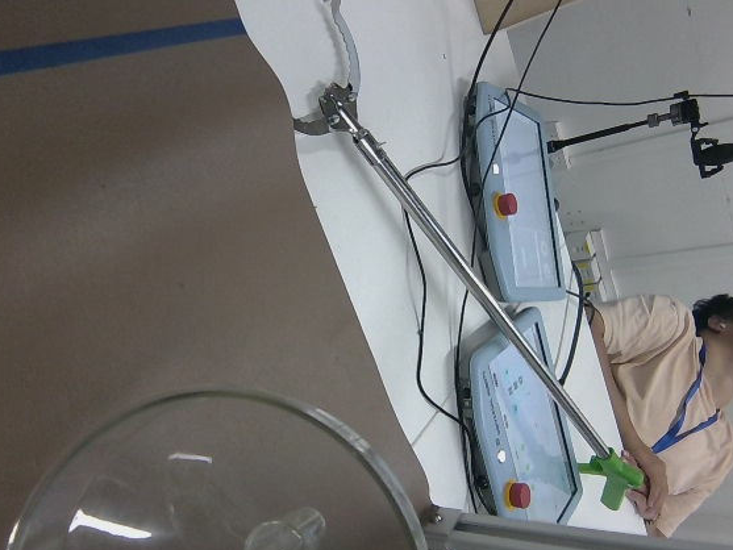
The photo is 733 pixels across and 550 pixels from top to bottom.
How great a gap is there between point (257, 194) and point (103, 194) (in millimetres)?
93

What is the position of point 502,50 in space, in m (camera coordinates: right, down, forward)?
(0.201, -0.332, 0.900)

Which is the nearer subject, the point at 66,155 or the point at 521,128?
the point at 66,155

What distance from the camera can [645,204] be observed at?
209.2 centimetres

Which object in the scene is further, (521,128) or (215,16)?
(521,128)

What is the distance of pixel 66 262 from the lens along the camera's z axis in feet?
0.880

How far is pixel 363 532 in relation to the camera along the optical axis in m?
0.214

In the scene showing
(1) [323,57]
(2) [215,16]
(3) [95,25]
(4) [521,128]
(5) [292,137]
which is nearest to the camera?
(3) [95,25]

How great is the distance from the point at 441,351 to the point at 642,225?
171.6 centimetres

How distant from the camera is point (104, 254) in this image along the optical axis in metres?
0.282

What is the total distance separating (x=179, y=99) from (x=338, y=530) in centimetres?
23.0

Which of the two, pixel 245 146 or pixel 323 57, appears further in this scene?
pixel 323 57

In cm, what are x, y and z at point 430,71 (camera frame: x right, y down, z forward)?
(7.8, -24.7, 73.9)

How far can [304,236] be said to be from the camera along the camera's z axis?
383 millimetres

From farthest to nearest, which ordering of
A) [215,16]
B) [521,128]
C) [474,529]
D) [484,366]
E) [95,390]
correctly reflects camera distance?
[521,128] → [484,366] → [474,529] → [215,16] → [95,390]

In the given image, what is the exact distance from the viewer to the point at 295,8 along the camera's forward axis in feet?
1.832

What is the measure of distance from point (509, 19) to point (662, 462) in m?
0.882

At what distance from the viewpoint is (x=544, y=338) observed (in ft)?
2.728

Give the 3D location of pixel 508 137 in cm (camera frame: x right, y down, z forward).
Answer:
(19.2, -18.6, 82.0)

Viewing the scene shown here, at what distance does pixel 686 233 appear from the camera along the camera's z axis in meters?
2.056

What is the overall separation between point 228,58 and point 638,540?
0.375 meters

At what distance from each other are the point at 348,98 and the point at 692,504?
1.302 meters

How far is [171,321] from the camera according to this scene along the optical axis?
0.305 metres
